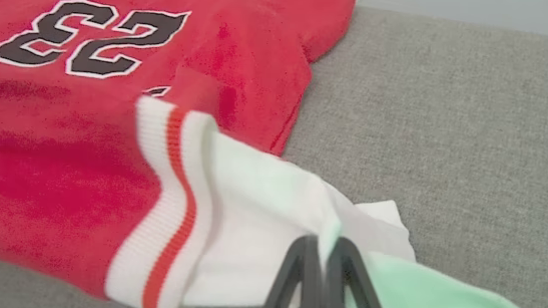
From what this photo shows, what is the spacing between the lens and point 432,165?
0.791 ft

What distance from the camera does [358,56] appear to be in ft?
1.00

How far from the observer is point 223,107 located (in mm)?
254

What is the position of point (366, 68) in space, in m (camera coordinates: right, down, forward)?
(0.055, -0.051, 0.296)

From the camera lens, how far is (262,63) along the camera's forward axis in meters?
0.27

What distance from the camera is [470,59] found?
0.987 ft

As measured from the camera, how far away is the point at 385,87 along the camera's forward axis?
282 millimetres

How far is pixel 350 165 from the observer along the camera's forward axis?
24.5 cm

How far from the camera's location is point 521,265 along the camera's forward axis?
0.20 meters

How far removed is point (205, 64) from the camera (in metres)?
0.28
